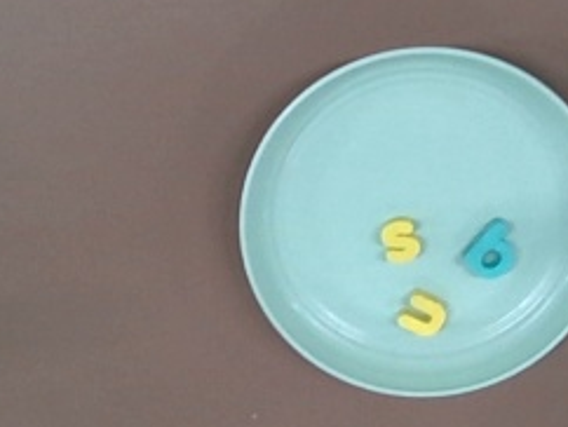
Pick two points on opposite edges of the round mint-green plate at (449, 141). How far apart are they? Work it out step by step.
Physical size ≈ 19.6 cm
Edge pixels: (426, 48), (426, 395)
Apparent size = 395 − 48 = 347 px
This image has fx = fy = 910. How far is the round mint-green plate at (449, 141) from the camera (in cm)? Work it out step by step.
Distance from the camera = focal length × physical size ÷ apparent size = 910 × 19.6 ÷ 347 = 51.4 cm
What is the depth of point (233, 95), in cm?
49.0
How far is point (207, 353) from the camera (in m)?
0.545
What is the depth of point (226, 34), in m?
0.479
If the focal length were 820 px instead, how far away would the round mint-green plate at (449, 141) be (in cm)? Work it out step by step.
Distance from the camera = focal length × physical size ÷ apparent size = 820 × 19.6 ÷ 347 = 46.3 cm
